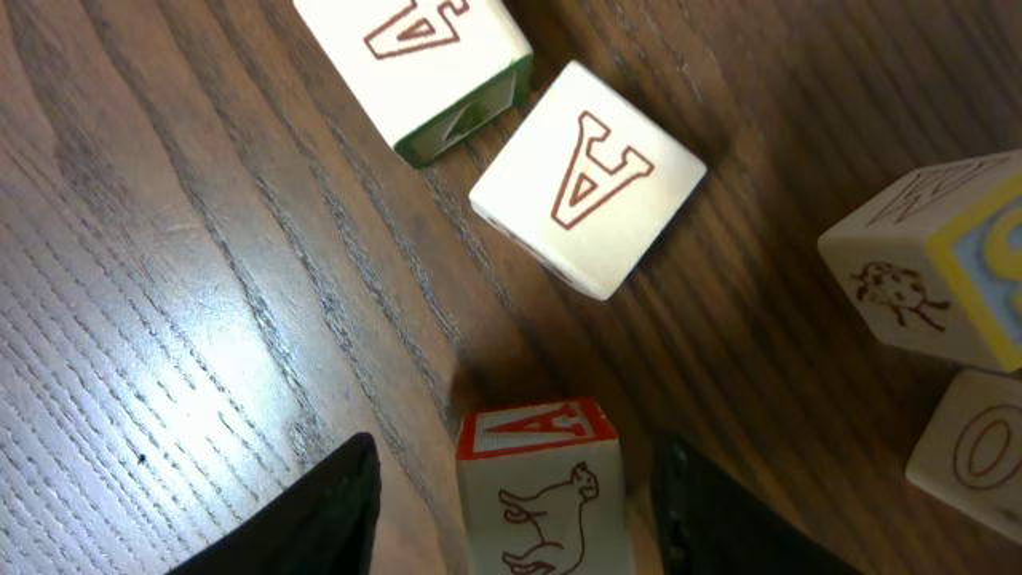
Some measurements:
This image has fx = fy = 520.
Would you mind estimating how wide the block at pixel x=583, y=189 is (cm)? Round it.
3 cm
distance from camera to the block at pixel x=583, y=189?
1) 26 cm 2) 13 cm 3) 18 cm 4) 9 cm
4
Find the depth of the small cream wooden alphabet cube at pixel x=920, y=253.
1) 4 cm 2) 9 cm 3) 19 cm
2
